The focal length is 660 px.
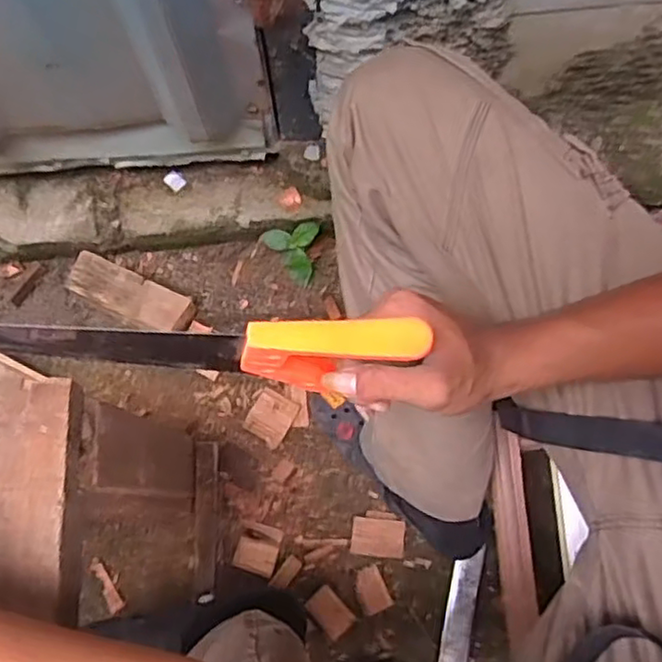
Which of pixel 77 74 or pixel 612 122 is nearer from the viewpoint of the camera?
pixel 77 74

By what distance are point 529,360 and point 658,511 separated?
13.1cm

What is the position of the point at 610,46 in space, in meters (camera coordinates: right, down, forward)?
(0.295, -0.300, 0.693)

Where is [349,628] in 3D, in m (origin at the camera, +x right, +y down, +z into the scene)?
(0.022, 0.340, 0.753)

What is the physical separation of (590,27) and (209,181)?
18.31 inches

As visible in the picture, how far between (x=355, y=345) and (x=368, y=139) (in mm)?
191

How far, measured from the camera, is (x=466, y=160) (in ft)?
1.519

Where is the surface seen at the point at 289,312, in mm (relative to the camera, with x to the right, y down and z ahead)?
(-54, -25, 864)

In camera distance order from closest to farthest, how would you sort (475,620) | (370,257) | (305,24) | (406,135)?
(406,135), (370,257), (305,24), (475,620)

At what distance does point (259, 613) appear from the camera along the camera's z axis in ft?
1.906

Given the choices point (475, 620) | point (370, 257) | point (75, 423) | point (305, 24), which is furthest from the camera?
point (475, 620)

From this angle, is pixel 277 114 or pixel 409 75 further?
pixel 277 114

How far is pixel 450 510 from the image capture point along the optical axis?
651mm

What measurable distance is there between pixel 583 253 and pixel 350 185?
181 mm

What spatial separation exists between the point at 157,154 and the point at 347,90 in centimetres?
36.1

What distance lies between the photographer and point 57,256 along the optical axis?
865 millimetres

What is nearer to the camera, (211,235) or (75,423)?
(75,423)

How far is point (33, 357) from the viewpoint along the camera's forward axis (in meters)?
0.830

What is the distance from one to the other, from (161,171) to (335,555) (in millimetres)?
517

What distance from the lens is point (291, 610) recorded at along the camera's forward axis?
0.757m

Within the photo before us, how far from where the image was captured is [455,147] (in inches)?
18.30

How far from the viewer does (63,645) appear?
0.924 ft

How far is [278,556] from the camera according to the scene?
77.5cm
